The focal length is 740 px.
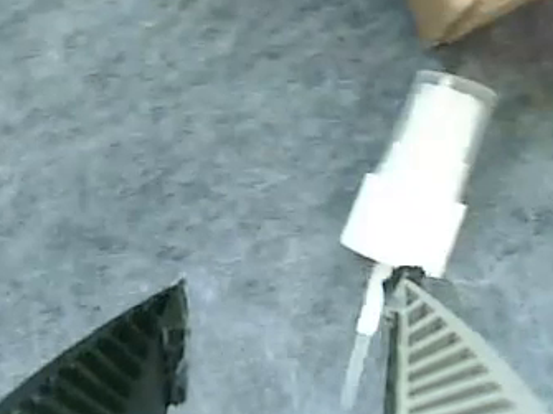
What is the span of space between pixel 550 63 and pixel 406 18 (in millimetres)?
32

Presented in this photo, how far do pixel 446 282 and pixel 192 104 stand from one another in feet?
0.235

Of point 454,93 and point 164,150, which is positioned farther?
point 164,150

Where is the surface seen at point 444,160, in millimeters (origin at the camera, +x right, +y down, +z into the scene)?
(34, -9, 157)

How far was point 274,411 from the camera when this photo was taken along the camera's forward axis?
0.180 m

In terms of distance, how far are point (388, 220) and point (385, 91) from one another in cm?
3.2

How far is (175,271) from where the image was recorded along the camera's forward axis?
0.588 ft

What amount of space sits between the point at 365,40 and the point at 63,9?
0.072 metres

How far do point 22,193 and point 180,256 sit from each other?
0.141ft

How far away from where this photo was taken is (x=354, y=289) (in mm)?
176

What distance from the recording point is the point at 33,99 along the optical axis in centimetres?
17.9

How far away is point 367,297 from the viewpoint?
0.176 m

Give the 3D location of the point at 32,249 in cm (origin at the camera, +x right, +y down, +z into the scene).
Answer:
(-6.1, 1.1, 18.2)

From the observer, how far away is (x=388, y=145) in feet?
0.565

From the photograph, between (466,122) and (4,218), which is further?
(4,218)

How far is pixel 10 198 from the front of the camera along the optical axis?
0.181m

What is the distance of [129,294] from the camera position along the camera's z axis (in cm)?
18.0

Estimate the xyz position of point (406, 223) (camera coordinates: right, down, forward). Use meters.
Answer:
(0.027, 0.003, 0.156)

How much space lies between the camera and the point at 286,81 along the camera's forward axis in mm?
173

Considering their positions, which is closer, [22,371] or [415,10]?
[415,10]

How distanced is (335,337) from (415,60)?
6.6 cm
